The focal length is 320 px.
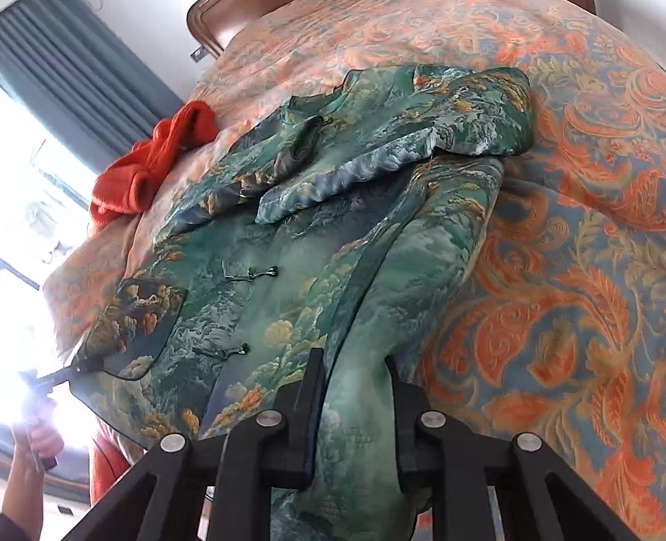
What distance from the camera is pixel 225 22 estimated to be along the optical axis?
1496mm

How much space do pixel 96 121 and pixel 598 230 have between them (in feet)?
8.349

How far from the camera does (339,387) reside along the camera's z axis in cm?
9.4

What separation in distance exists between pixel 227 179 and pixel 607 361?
0.498 metres

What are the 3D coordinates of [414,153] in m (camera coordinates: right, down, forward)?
(0.076, -0.111, 0.280)

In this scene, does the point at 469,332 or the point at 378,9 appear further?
the point at 378,9

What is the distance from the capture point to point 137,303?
0.392m

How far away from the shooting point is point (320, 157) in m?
0.386

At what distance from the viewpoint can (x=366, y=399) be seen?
90 millimetres

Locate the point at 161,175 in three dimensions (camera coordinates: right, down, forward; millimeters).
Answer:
(-520, -284, 832)

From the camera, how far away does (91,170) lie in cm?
171.5

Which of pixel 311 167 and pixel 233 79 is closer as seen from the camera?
pixel 311 167

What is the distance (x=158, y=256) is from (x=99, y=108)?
2.124 m

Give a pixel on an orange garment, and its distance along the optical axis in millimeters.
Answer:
(148, 164), 842 millimeters

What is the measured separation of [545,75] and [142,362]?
0.667 meters

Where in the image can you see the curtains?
(71, 66)

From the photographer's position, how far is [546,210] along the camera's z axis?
0.231 meters

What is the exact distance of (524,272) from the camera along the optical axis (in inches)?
8.25
